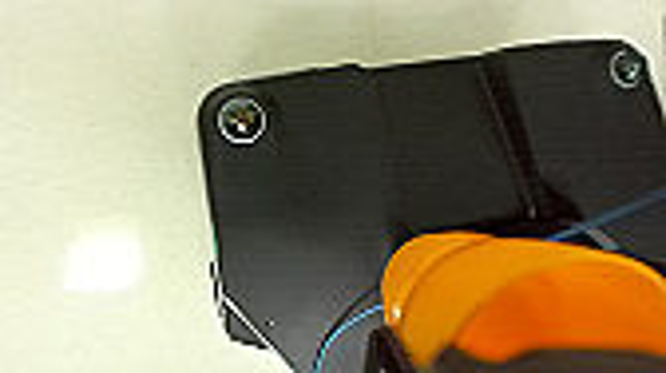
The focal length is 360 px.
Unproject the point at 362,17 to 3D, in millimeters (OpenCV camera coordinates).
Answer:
(64, -362, 770)

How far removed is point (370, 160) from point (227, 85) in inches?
7.55

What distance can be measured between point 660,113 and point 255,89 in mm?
574

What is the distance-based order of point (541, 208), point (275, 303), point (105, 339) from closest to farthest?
point (275, 303)
point (541, 208)
point (105, 339)

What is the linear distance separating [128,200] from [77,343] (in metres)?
0.268

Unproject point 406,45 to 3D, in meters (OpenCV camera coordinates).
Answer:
(0.158, -0.304, 0.776)

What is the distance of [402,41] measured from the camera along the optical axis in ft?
2.552

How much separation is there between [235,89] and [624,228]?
54.7 cm

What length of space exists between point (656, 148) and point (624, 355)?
559 millimetres

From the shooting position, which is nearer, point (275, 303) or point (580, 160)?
point (275, 303)

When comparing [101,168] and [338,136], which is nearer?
[338,136]

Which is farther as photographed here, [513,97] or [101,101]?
[101,101]

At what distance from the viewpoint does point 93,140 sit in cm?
67.3

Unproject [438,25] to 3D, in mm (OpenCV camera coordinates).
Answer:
(233, -356, 796)

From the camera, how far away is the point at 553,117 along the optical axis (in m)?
0.497

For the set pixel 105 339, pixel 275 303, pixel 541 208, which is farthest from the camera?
pixel 105 339

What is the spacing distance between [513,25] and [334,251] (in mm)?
720

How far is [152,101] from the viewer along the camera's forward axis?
0.692 m

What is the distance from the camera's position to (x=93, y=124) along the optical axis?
676 mm

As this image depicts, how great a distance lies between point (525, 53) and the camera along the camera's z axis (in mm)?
509

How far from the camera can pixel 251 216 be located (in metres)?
0.413

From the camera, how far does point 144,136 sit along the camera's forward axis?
684 millimetres

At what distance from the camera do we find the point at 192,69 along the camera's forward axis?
0.706m
